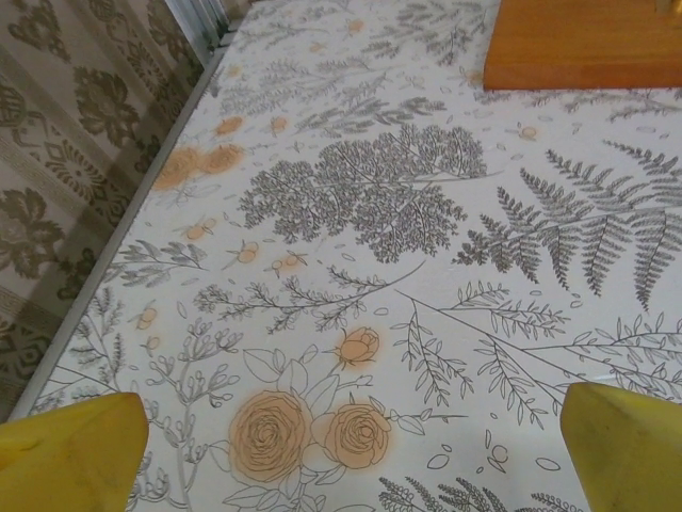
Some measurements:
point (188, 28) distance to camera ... 18.5 inches
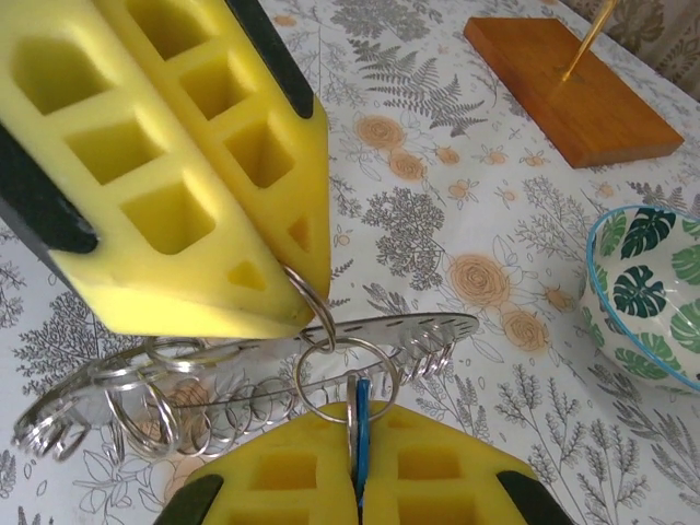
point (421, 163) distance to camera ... 13.1 inches
